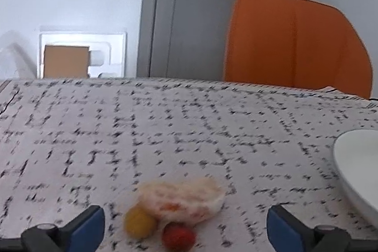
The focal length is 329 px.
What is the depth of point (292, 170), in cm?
32.3
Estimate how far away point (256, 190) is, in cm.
28.9
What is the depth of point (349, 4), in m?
1.222
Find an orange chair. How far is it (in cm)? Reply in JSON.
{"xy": [296, 46], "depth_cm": 79.2}
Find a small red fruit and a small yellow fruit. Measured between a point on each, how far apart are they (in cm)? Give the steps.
Small red fruit: pixel (179, 236), depth ≈ 21.2 cm
Small yellow fruit: pixel (140, 222), depth ≈ 21.9 cm
Gap in the image plane ≈ 2.8 cm
Depth gap = 21.9 - 21.2 = 0.7 cm
Distance = sqrt(gap in the image plane^2 + depth gap^2) = sqrt(2.8^2 + 0.7^2) = 2.9 cm
